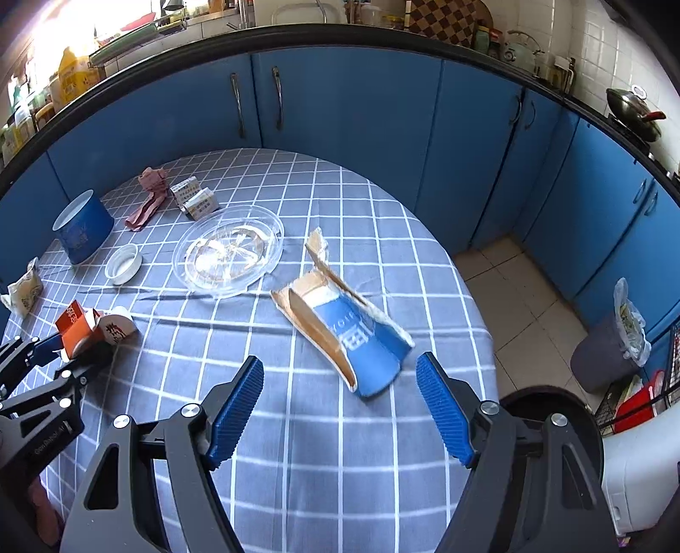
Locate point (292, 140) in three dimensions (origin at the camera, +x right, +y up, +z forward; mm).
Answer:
(-82, 261, 400)

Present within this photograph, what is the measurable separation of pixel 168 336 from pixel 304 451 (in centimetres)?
11.4

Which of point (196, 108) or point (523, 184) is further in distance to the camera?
point (523, 184)

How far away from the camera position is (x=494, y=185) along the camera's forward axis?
0.747 m

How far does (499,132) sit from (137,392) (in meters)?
0.909

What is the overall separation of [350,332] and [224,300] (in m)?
0.087

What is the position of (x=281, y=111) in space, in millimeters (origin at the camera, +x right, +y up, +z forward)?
(-94, 285, 343)

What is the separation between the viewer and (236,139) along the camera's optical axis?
1.164ft

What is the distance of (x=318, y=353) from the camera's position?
0.143 metres

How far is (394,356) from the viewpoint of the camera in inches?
5.44

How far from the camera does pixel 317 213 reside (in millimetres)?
216

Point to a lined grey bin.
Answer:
(612, 345)

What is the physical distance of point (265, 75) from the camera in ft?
0.950

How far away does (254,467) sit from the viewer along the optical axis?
0.341 ft

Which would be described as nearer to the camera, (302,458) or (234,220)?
(302,458)

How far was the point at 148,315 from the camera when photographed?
154 millimetres

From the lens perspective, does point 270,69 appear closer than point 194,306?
No

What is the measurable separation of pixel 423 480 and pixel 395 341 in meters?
0.076
